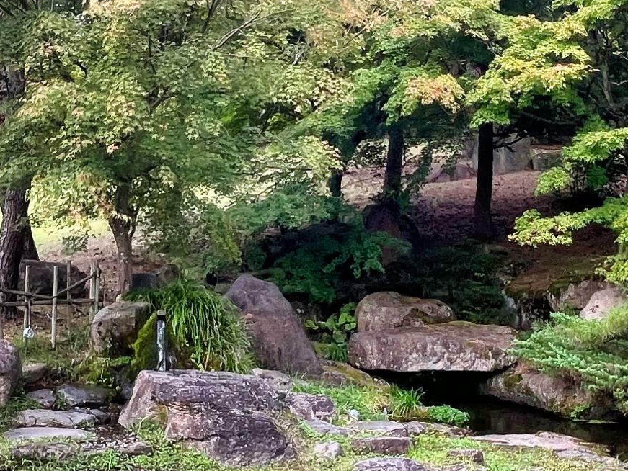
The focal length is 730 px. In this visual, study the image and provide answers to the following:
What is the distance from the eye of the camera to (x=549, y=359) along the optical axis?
9.20 m

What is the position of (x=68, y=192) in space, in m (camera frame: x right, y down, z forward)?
(-2.47, -0.42, 7.56)

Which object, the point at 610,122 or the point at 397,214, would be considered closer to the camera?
the point at 610,122

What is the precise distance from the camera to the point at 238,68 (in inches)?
332

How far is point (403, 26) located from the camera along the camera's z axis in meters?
10.2

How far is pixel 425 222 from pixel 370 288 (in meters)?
3.35

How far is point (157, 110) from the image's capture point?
776 centimetres

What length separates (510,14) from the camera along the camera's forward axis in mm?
12270

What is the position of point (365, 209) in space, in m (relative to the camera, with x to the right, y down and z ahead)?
(1.08, -0.50, 15.24)

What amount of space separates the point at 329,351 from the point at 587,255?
4.99m

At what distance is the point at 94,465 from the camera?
5.85m

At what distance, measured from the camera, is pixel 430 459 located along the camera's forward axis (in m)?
6.41

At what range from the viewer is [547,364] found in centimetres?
932

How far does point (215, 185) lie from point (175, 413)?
3.17 meters

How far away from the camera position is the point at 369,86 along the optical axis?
1160 cm

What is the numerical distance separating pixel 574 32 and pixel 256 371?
251 inches

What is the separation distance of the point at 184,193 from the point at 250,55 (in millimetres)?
1724

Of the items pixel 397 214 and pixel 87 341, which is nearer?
pixel 87 341

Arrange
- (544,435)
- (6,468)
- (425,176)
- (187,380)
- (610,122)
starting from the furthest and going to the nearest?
(425,176)
(610,122)
(544,435)
(187,380)
(6,468)

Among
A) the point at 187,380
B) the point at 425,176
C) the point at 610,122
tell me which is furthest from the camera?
the point at 425,176

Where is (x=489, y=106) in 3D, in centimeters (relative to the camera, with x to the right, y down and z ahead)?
(262, -188, 1094)

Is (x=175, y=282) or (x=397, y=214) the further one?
(x=397, y=214)

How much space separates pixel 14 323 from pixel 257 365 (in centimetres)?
349
